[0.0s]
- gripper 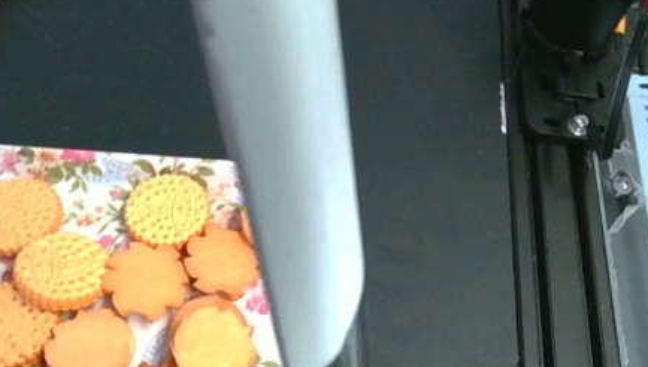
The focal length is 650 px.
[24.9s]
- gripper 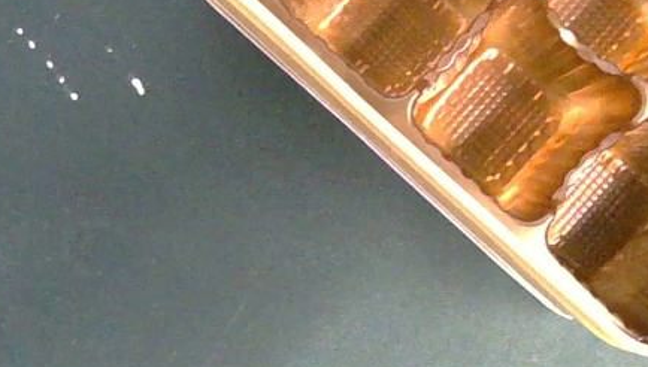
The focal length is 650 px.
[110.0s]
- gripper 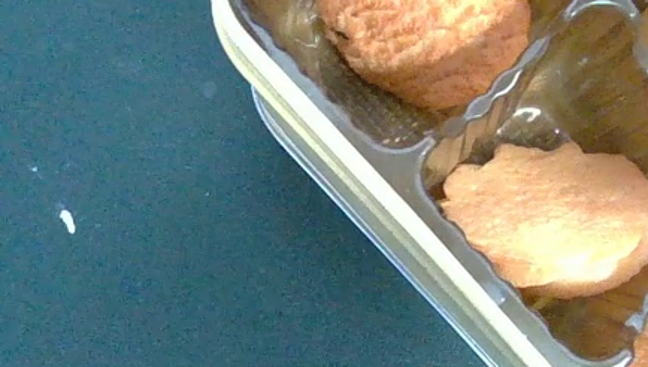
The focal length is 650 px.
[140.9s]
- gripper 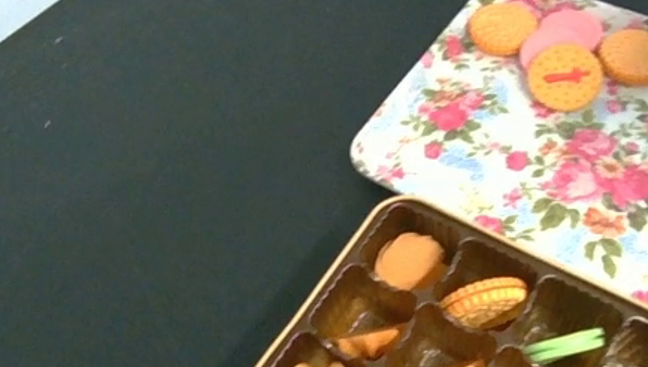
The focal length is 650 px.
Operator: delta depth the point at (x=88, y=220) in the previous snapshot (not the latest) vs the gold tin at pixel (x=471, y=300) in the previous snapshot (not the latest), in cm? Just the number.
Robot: 5.9
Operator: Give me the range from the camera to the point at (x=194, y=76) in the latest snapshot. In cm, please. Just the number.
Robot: 50.0
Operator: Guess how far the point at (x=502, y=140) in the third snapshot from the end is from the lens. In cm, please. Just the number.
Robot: 19.5
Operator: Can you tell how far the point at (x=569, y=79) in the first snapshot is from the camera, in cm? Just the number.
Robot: 44.9
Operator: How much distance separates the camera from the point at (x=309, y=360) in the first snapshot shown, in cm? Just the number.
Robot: 6.4
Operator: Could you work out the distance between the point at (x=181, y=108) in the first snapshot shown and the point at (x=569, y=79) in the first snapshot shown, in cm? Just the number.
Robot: 26.5
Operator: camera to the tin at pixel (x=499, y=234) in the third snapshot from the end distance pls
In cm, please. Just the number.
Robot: 14.7
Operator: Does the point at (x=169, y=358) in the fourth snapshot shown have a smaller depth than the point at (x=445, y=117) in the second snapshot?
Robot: No
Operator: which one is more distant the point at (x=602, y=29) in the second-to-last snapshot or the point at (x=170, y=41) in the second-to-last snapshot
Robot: point at (x=170, y=41) in the second-to-last snapshot
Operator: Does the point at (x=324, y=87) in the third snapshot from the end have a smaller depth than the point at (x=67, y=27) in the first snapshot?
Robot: Yes
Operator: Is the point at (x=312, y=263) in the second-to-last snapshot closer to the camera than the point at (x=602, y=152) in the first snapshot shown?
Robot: Yes
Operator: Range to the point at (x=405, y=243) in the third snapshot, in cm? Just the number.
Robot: 9.3
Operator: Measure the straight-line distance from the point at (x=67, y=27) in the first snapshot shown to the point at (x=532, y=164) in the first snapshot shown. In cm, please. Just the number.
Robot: 32.5
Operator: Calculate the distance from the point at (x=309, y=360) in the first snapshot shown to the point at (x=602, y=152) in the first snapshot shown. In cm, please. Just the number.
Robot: 41.3
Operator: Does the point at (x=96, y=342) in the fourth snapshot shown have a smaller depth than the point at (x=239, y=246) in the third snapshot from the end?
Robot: No
